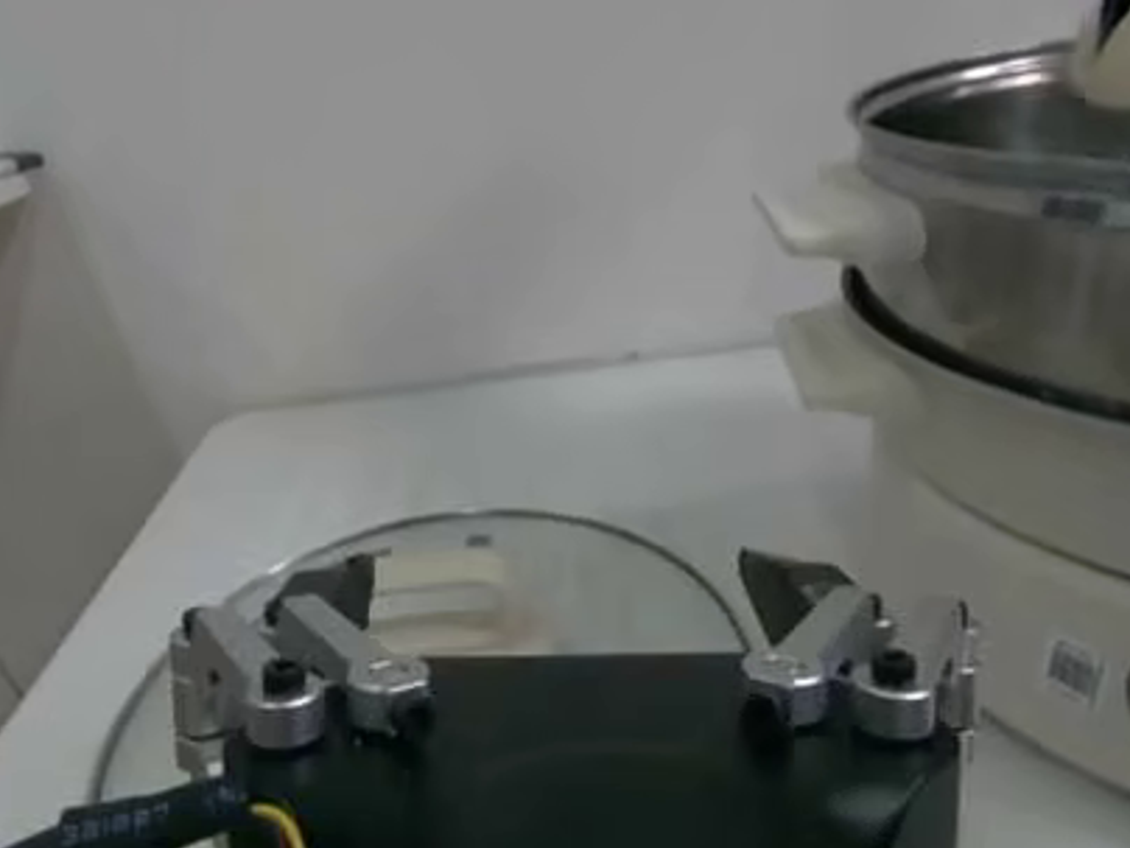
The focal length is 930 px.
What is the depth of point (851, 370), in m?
0.339
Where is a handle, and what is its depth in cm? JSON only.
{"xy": [848, 219], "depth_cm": 31.6}
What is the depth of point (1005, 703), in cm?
32.8
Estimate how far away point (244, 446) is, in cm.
68.8
